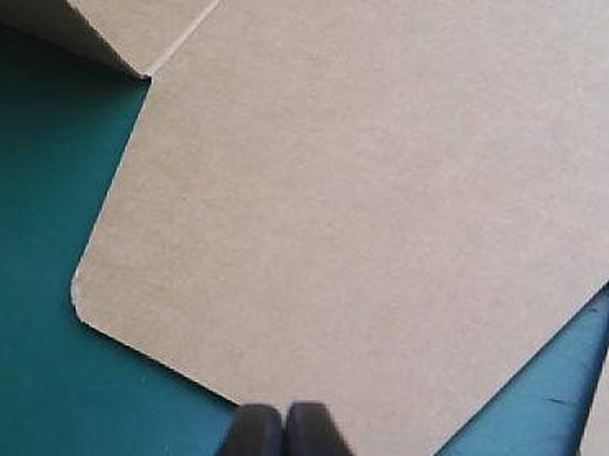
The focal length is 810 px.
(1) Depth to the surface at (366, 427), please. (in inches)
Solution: 9.0 in
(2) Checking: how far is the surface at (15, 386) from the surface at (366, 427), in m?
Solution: 0.103 m
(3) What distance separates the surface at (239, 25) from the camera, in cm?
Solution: 31.0 cm
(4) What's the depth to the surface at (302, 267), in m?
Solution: 0.255 m
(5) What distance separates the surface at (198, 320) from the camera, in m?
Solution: 0.245 m
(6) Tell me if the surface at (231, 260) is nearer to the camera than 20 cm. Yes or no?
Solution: no
